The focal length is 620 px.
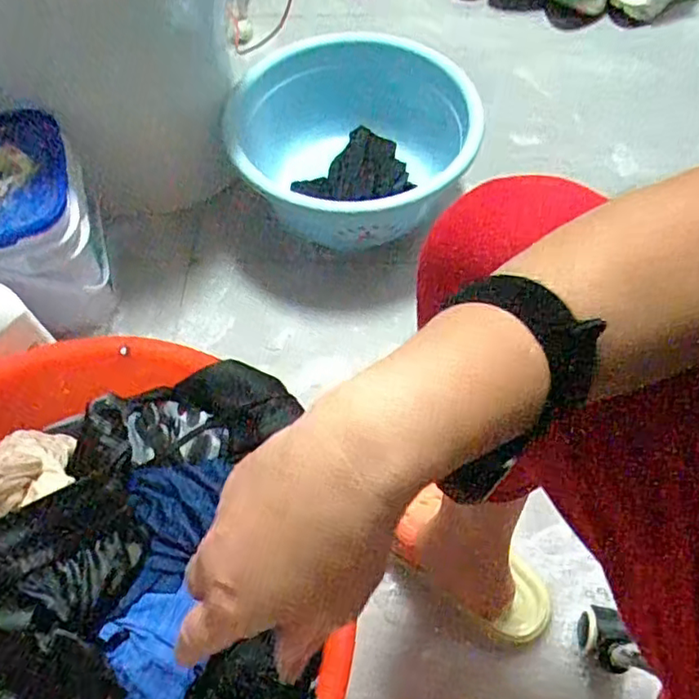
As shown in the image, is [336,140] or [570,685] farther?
[336,140]

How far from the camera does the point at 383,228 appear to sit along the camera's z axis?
86.4 centimetres

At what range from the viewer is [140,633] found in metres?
0.435

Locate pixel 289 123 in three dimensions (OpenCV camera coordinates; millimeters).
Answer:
(-99, -371, 1013)

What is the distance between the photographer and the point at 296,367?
0.860 meters

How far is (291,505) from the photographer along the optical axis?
9.09 inches

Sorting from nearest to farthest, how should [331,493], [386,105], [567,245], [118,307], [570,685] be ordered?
[331,493] < [567,245] < [570,685] < [118,307] < [386,105]

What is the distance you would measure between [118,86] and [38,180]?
0.640 ft

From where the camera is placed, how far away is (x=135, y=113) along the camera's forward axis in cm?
85.7

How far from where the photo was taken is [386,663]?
0.643 meters

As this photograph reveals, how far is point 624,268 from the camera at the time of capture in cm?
30.2

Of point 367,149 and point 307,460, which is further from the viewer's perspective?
point 367,149

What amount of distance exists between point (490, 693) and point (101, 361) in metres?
0.536

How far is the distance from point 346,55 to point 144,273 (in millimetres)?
444

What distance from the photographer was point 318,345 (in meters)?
0.859

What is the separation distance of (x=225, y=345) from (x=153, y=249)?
173mm

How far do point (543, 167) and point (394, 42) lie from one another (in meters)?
0.450

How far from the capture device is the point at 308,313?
881 mm

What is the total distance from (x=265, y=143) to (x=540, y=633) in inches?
32.63

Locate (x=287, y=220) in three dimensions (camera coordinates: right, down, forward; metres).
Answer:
(-0.091, -0.192, 0.914)

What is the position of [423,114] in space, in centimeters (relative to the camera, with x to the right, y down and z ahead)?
(11.2, -35.5, 93.2)

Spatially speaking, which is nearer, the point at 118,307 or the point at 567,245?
the point at 567,245

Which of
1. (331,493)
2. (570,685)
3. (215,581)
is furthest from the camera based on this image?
(570,685)
